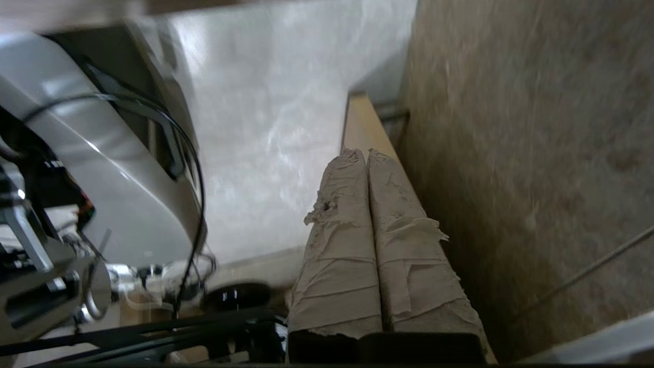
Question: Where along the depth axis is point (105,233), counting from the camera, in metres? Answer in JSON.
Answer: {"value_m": 0.531}

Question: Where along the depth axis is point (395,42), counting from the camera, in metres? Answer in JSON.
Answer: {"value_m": 0.673}

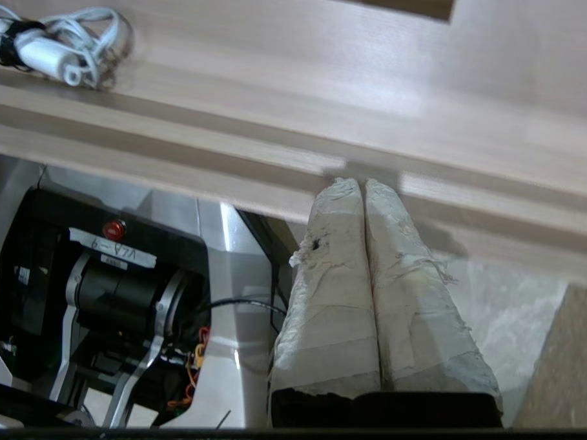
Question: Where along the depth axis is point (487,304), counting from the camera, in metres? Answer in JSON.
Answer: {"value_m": 0.728}

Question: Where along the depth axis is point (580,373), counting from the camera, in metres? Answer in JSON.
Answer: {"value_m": 0.626}

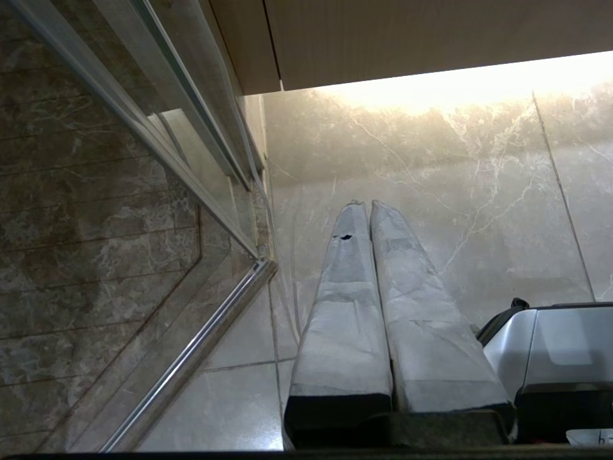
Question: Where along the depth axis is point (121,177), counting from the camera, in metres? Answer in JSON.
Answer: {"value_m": 0.800}

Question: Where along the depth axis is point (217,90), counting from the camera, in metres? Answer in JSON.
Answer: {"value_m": 0.516}

